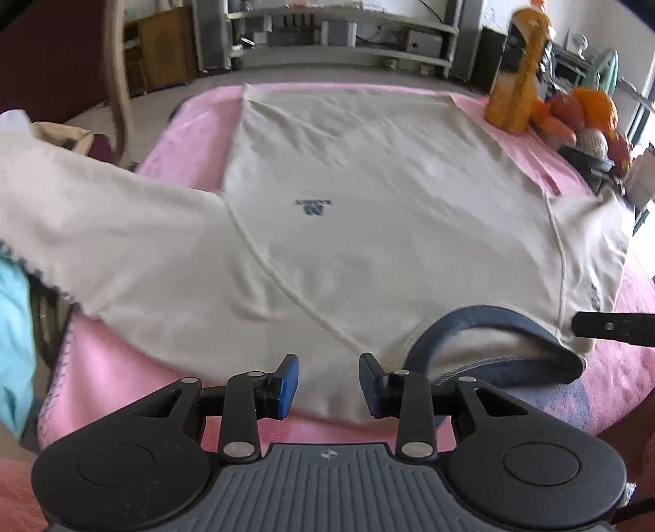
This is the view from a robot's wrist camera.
the depth at the spot at (439,340)? In metres, please. Just the number. 0.190
Any yellow bottle in view? yep
Point to the shirt, then give the depth in metres. (360,197), 0.278 metres
How far do you reckon the spot at (318,61) is from the spot at (224,130)? In metres, please. Just the number. 2.135
